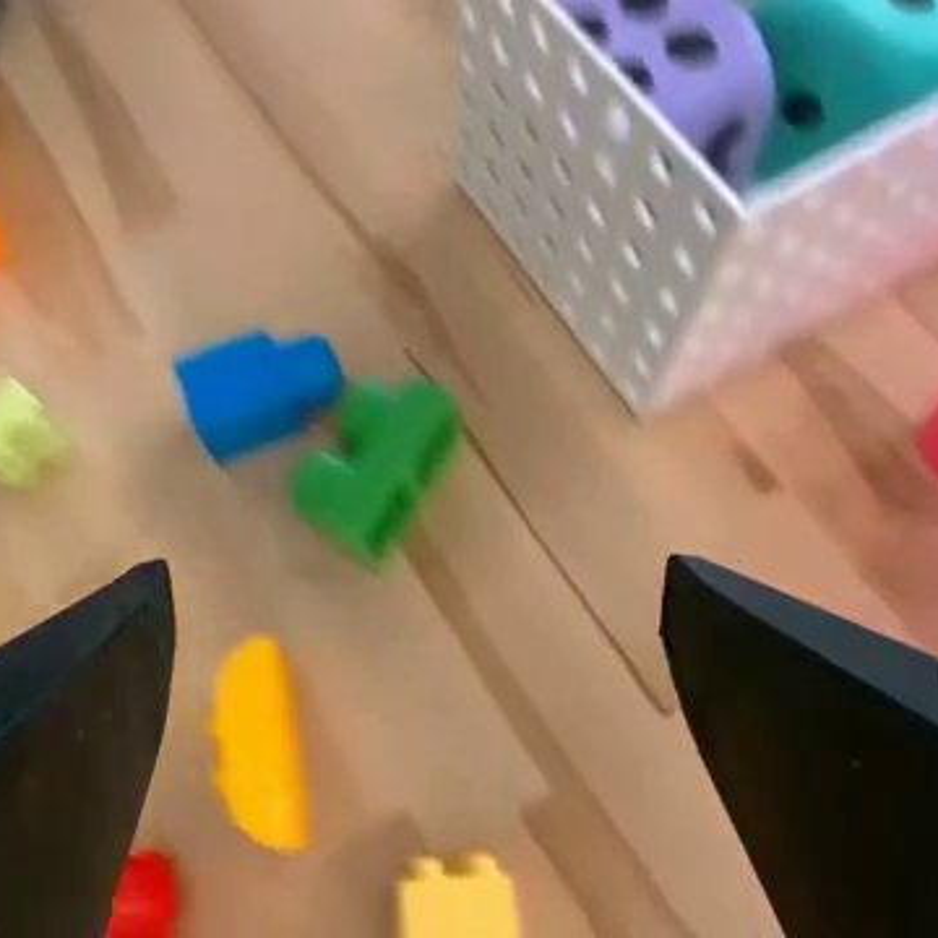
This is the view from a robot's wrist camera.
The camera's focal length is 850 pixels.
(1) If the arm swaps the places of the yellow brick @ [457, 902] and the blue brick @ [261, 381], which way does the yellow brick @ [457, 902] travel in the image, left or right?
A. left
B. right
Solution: A
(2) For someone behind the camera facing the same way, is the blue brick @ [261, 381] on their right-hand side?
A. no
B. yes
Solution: A
